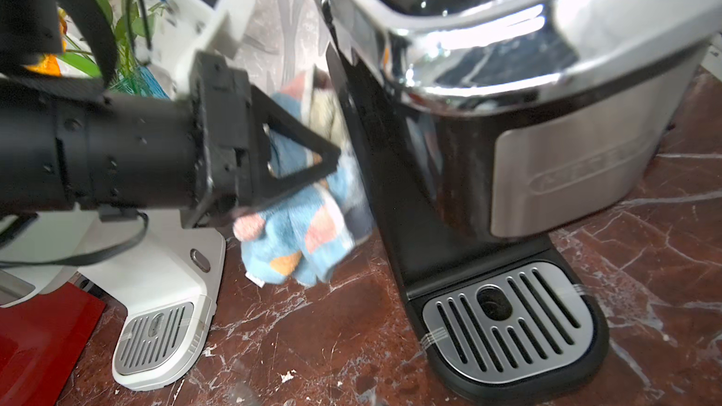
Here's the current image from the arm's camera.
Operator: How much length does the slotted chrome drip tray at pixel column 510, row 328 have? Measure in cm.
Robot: 10.3 cm
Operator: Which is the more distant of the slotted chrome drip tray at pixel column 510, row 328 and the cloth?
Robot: The slotted chrome drip tray
